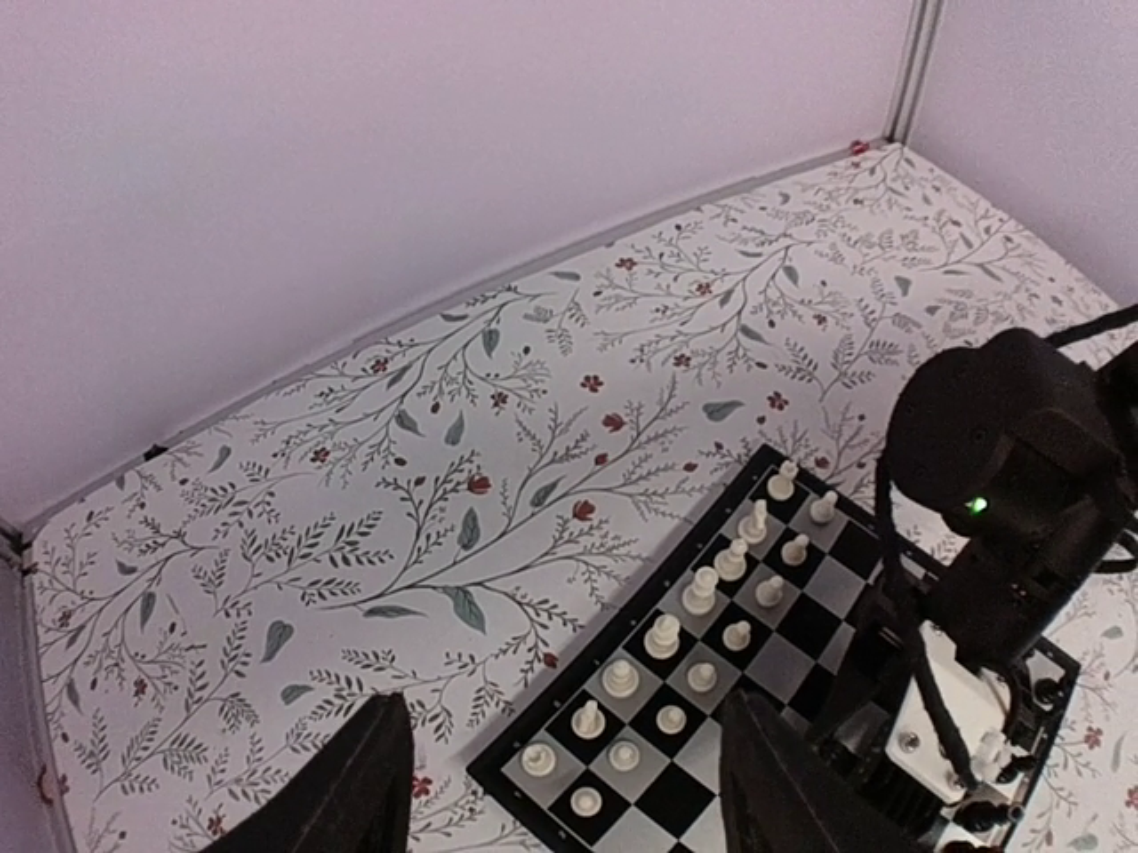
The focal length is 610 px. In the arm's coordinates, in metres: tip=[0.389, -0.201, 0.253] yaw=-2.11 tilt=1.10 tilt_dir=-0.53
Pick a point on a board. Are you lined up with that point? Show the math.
Board: pixel (658, 807)
Going straight down, the gripper lands at: (582, 785)
Gap right in the image ≈ 0.039 m
Gap up in the image ≈ -0.014 m
Image right, in the arm's axes = (cos(yaw), sin(yaw)) = (cos(-2.11), sin(-2.11)) = (-0.513, -0.858)
Image up, in the arm's axes = (-sin(yaw), cos(yaw)) = (0.858, -0.513)
Move = gap right × image right + gap up × image up = 0.039 × (-0.513, -0.858) + (-0.014) × (0.858, -0.513) = (-0.032, -0.026) m
Target = tip + move = (0.389, -0.201) + (-0.032, -0.026) = (0.357, -0.227) m
Distance to move = √((-0.032)² + (-0.026)²) = 0.041 m
Lined up (within 0.02 m)? 0.041 ≥ 0.02, so no
